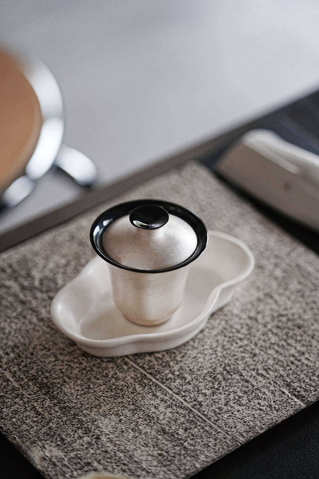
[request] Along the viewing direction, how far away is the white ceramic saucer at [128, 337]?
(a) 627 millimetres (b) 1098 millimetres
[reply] (a) 627 millimetres
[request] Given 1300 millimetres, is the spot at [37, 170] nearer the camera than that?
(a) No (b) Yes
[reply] (b) Yes
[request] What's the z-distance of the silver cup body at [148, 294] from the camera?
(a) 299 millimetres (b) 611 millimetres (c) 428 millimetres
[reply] (b) 611 millimetres
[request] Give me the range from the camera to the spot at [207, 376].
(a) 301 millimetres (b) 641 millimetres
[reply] (b) 641 millimetres
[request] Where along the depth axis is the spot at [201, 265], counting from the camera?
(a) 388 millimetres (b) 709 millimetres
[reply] (b) 709 millimetres
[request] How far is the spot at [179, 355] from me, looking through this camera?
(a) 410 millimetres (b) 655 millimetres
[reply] (b) 655 millimetres
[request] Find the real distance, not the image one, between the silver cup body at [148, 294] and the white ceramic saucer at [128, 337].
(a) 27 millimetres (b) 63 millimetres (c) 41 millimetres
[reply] (c) 41 millimetres
